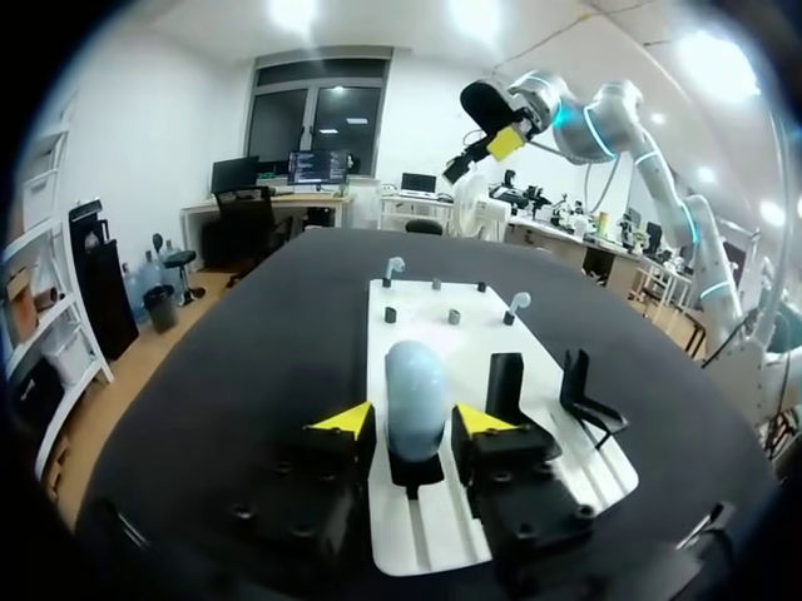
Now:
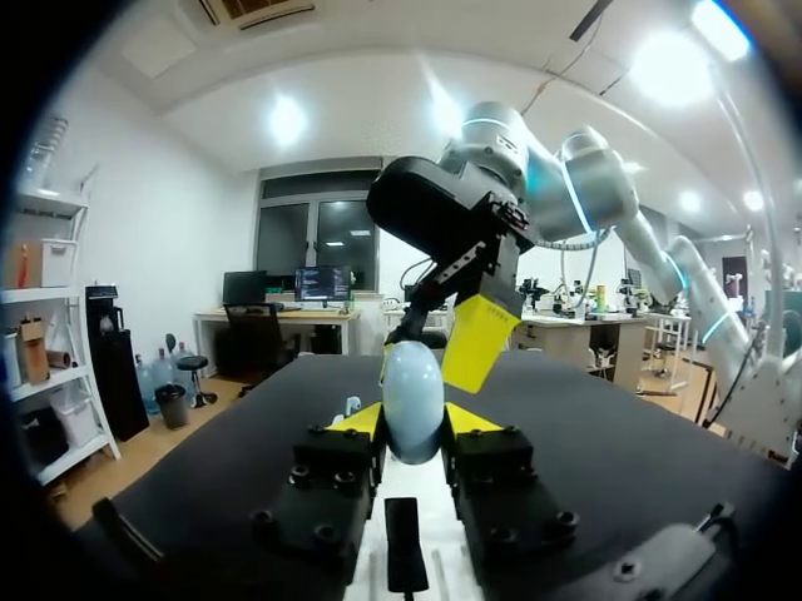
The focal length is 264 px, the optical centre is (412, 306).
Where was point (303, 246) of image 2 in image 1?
[299, 130]
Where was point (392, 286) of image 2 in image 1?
[390, 172]
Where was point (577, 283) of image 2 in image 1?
[577, 204]
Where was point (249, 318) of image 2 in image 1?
[240, 204]
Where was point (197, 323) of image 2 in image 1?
[184, 218]
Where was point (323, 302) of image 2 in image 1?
[317, 185]
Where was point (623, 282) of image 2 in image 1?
[625, 217]
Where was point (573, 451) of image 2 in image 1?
[605, 342]
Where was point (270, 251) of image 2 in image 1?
[263, 136]
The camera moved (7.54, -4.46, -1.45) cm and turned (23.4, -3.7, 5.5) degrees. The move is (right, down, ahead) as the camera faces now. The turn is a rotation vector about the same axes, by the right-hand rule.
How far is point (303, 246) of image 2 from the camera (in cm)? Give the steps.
Match in image 1: (299, 130)
Lens distortion: too large to triangulate
Depth by eye ~ 281.3 cm
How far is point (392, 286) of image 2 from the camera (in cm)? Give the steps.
Match in image 1: (390, 172)
Lens distortion: too large to triangulate
Depth by eye ~ 275.1 cm
